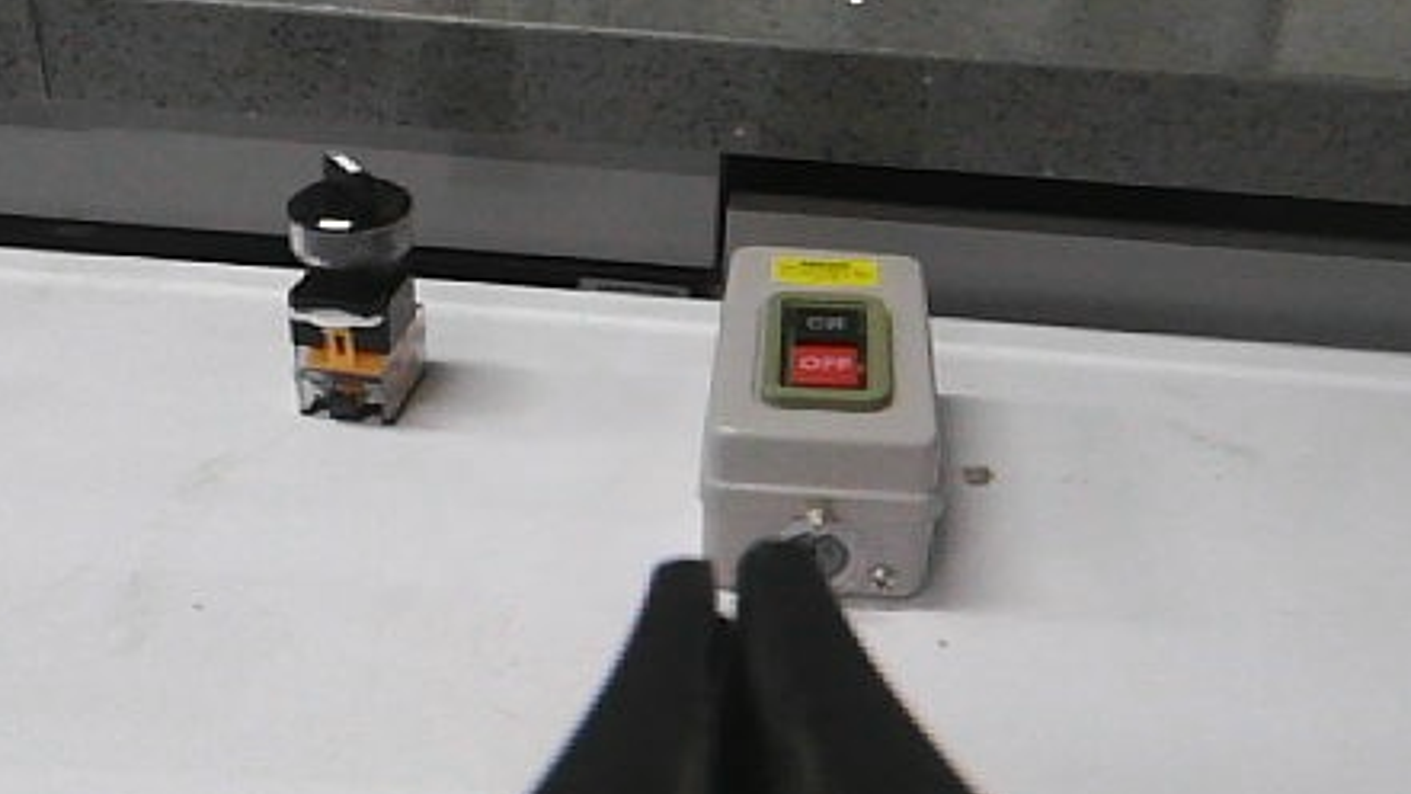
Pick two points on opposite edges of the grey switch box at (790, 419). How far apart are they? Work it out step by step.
Real size ≈ 5.6 cm
Edges: (708, 414), (938, 429)
Apparent size = √((938 - 708)² + (429 - 414)²) = 230 px
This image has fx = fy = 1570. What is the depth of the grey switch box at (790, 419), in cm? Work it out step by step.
Distance from the camera = focal length · real size / apparent size = 1570 · 5.6 / 230 = 38.2 cm
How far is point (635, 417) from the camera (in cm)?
47.1
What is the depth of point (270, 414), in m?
0.464
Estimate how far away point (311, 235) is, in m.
0.435
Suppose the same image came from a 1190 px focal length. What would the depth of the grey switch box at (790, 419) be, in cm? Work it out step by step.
Distance from the camera = focal length · real size / apparent size = 1190 · 5.6 / 230 = 29.0 cm
